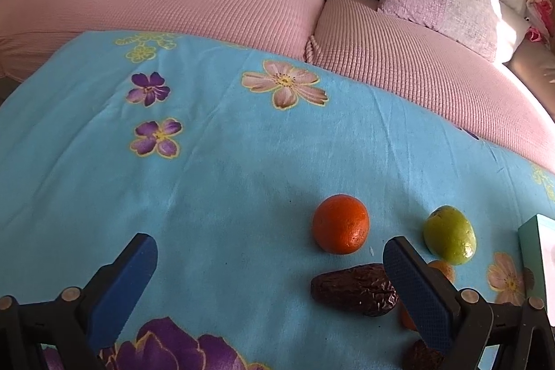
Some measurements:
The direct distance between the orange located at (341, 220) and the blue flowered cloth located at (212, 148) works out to 11.0 centimetres.
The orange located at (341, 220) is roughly 3.7 centimetres across.
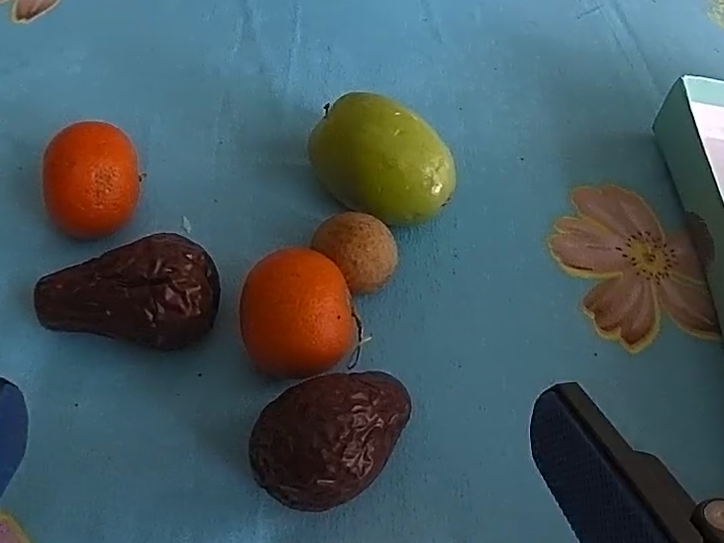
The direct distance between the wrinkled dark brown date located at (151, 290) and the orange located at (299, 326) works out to 4.2 centimetres.
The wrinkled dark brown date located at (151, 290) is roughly 2.9 centimetres across.
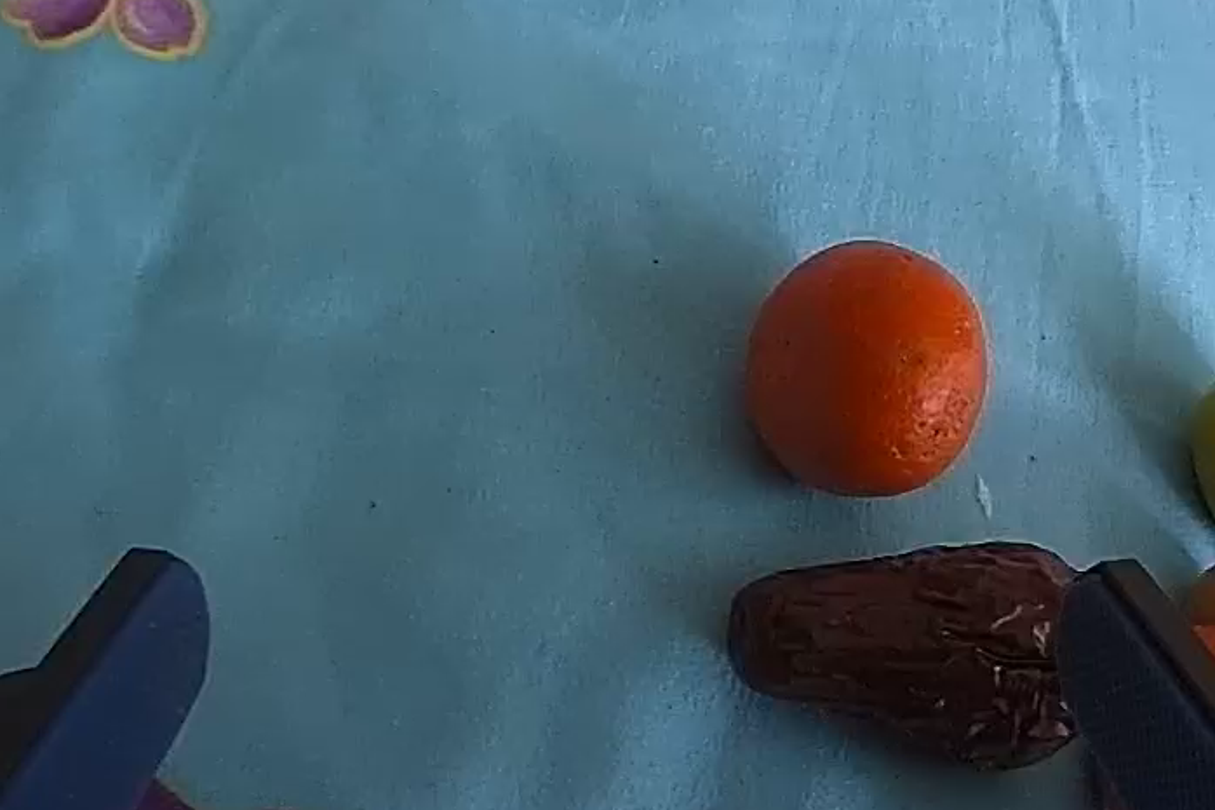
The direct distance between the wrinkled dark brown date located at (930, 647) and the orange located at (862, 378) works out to 3.9 centimetres.
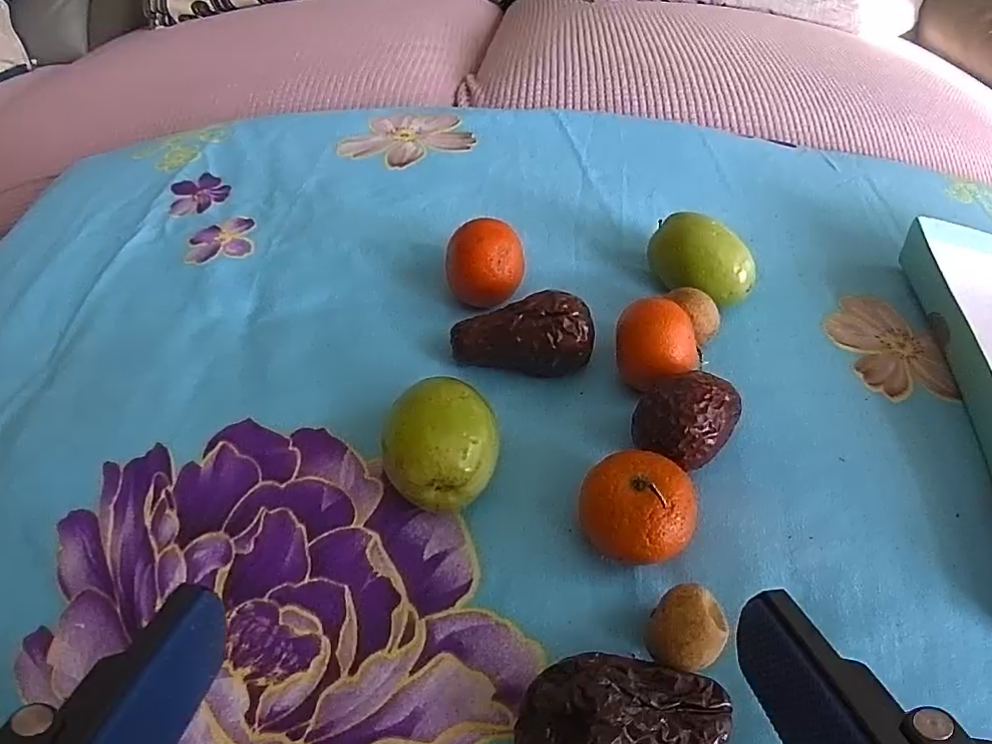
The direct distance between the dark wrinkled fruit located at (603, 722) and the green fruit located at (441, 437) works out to 9.5 centimetres.
